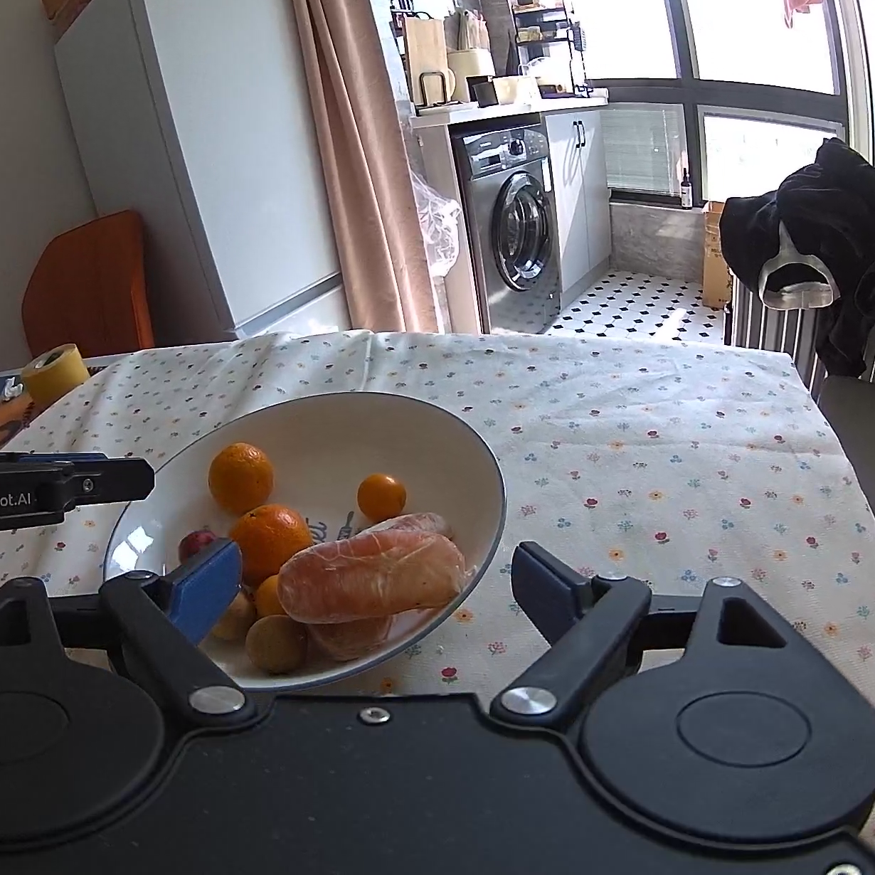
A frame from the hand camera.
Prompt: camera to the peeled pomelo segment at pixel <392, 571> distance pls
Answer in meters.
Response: About 0.198 m.

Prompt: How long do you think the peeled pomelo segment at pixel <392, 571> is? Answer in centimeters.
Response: About 7.5 cm.

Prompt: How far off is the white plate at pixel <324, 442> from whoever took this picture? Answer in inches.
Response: About 13.0 in.

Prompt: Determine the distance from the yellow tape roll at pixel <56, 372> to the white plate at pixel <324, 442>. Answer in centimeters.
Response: About 39.4 cm.

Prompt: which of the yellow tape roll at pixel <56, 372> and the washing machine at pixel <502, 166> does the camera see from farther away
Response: The washing machine.

